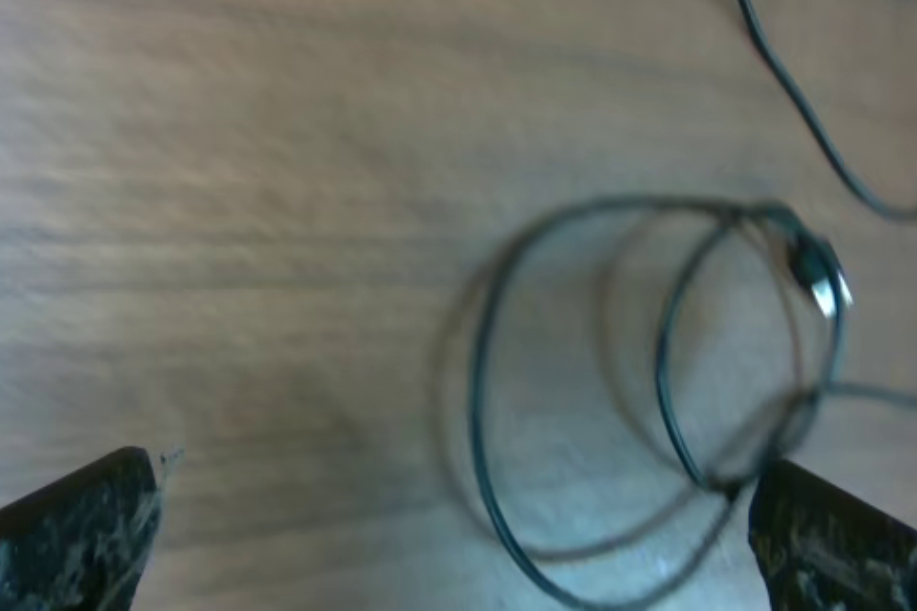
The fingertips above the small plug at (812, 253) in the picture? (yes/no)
No.
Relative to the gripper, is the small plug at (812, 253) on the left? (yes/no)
No
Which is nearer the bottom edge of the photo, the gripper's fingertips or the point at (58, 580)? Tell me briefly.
The point at (58, 580) is nearer the bottom of the photo than the gripper's fingertips.
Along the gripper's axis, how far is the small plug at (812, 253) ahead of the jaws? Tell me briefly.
About 14.9 centimetres.
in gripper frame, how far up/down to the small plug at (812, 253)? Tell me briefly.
Move 2.9 centimetres down.
